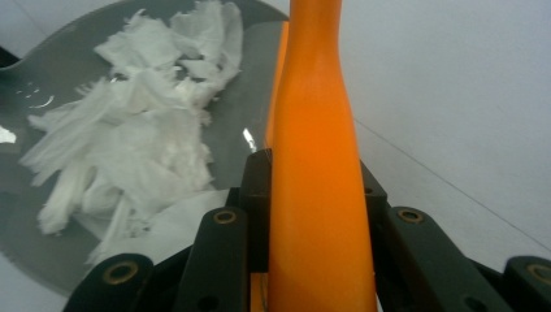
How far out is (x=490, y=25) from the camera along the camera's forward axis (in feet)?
0.573

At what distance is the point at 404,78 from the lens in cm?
16.5

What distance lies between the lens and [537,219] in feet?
0.407

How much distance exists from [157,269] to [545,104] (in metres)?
0.194

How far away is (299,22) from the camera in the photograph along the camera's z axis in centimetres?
9.2

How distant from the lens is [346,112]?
8.4cm

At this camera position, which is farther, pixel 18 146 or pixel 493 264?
pixel 18 146

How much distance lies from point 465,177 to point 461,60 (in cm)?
7.6

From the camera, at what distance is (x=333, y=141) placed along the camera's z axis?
0.078m

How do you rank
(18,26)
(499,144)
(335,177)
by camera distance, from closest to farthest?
(335,177) → (499,144) → (18,26)

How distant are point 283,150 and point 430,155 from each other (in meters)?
0.099

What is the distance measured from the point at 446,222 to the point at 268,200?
0.095 metres

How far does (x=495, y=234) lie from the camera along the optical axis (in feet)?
0.405

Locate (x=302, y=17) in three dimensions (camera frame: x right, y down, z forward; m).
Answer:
(0.009, -0.045, 0.092)

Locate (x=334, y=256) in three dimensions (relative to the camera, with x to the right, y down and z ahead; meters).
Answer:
(0.014, 0.024, 0.066)

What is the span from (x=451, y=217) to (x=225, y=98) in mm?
139

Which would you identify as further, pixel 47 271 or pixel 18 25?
pixel 18 25

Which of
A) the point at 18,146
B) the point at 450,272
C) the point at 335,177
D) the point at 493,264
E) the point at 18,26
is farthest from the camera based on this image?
the point at 18,26

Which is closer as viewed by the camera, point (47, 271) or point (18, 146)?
point (47, 271)

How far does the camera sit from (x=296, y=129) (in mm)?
80

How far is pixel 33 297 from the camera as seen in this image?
0.130m

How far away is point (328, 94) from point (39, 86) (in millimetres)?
191

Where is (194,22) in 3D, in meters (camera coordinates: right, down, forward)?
(-0.053, -0.088, 0.185)
